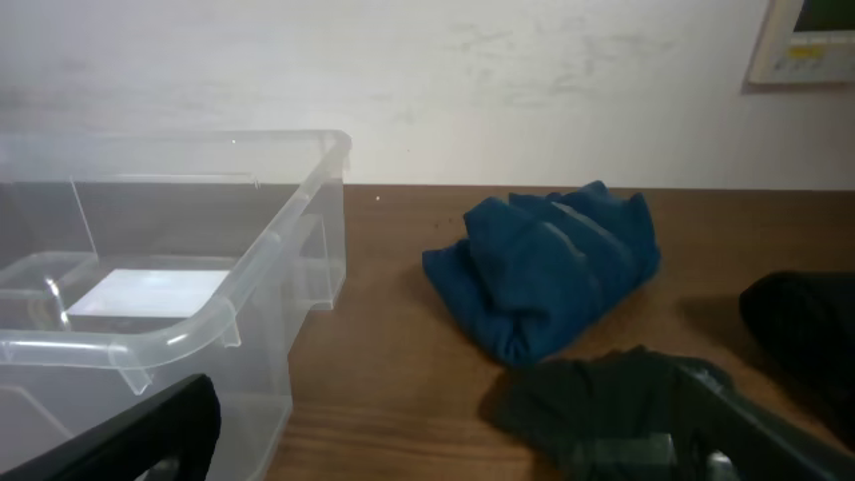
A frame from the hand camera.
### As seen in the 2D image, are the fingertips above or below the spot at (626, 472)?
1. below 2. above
2. above

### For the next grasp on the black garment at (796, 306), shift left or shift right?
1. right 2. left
1. right

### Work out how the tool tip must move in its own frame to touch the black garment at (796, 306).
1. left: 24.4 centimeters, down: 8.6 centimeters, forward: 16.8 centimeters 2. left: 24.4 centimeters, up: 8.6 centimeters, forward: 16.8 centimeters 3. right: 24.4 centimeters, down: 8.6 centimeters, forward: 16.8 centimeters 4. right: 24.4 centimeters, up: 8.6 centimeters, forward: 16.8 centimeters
3. right: 24.4 centimeters, down: 8.6 centimeters, forward: 16.8 centimeters

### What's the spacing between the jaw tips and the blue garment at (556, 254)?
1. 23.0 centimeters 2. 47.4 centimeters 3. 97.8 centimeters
1. 23.0 centimeters

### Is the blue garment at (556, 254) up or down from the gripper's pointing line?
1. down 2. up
1. down

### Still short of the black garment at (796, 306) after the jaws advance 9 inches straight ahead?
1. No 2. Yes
1. No

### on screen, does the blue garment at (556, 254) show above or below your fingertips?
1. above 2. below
1. above

